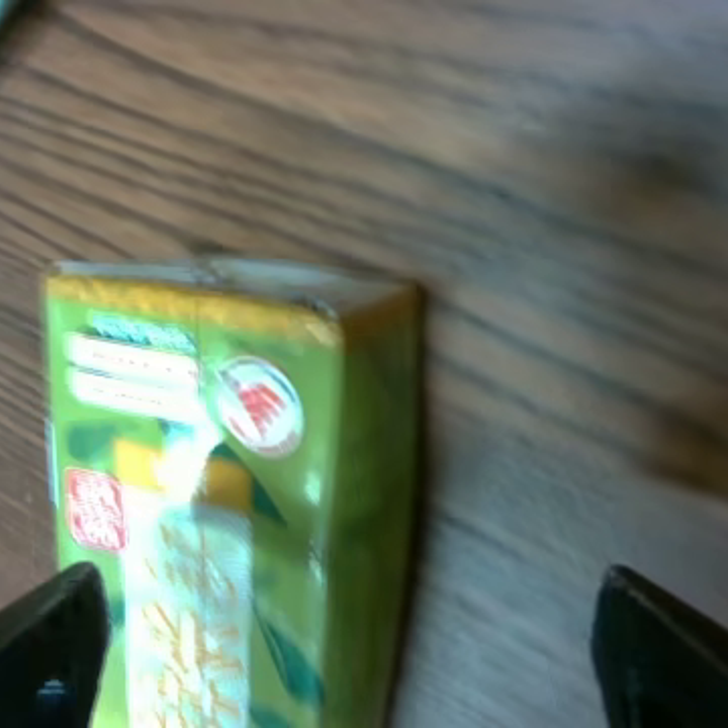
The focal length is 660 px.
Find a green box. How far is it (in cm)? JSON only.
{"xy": [233, 365], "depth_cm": 10.0}
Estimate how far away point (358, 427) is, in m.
0.103
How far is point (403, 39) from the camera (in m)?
0.115
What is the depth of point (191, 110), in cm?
13.5
